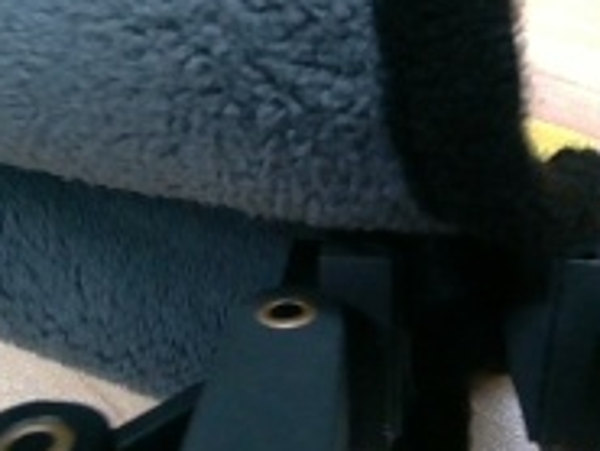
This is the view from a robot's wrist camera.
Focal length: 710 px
I'm trying to figure out if point [24, 339] or point [163, 416] is closer to the camera. Which?
Going with point [163, 416].

Estimate how far from the lens point [251, 134] is. Answer in millimeters.
The camera is 72 millimeters from point [251, 134].

What's the depth of point [578, 128] in this frame, in millimeters?
Somewhere near 130 millimeters.

how far apart point [163, 257] and point [251, 134]
Answer in millimeters.
Estimated: 34 millimeters.

What distance is point [72, 290] from the camera at, in millimeters?
101 millimeters from the camera.

Depth to point [163, 257], please. Answer in millimeters.
It's 100 millimeters away.

